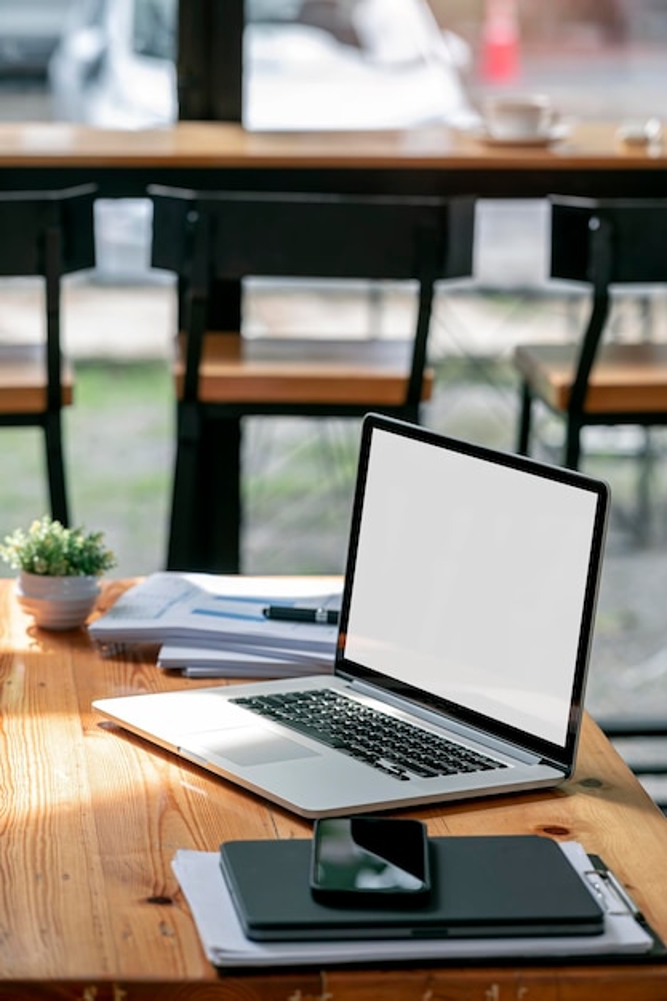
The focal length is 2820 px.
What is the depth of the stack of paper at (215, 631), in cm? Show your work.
Edges: (89, 626), (337, 634)
Actual size across the line of sight: about 23.4 cm
Size in pixels = sqrt((337 - 89)^2 + (634 - 626)^2) = 248 px
Depth = focal length * actual size / size in pixels = 2820 * 23.4 / 248 = 266.1 cm
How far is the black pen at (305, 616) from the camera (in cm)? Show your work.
Edges: (262, 611), (338, 617)
Actual size across the line of sight: about 7.4 cm
Size in pixels = sqrt((338 - 262)^2 + (617 - 611)^2) = 76 px
Depth = focal length * actual size / size in pixels = 2820 * 7.4 / 76 = 274.6 cm
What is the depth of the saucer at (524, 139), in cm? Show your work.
Edges: (480, 136), (567, 135)
Actual size across the line of sight: about 13.4 cm
Size in pixels = sqrt((567 - 480)^2 + (136 - 135)^2) = 87 px
Depth = focal length * actual size / size in pixels = 2820 * 13.4 / 87 = 434.3 cm
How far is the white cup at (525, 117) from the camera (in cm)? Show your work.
Edges: (484, 119), (557, 119)
Actual size across the line of sight: about 11.6 cm
Size in pixels = 557 - 484 = 73 px
Depth = focal length * actual size / size in pixels = 2820 * 11.6 / 73 = 448.1 cm
